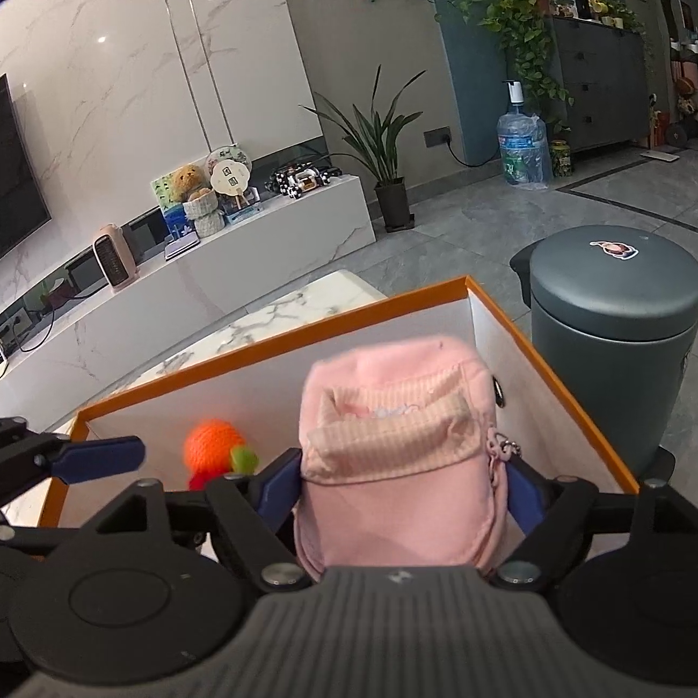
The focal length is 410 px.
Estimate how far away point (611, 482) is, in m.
0.130
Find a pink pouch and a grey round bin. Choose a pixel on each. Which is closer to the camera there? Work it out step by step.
Pink pouch: at (404, 483), depth ≈ 11.7 cm
Grey round bin: at (616, 296), depth ≈ 39.8 cm
Compare the depths: 11.7 < 39.8
Closer to the camera: pink pouch
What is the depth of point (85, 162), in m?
1.049
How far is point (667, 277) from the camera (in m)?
0.402
